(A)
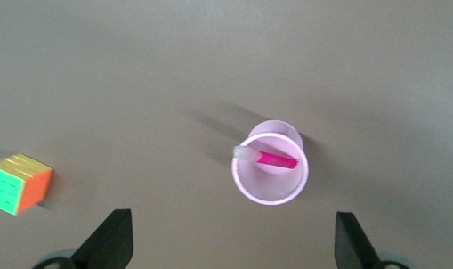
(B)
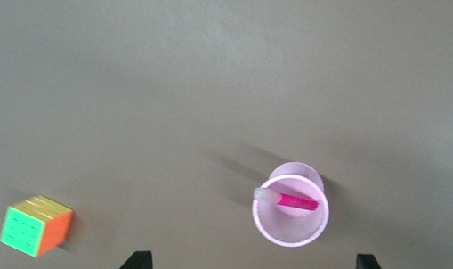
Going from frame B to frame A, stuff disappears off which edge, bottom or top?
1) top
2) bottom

1) top

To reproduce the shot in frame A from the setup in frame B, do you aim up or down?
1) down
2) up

1) down

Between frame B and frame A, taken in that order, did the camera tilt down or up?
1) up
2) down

2) down

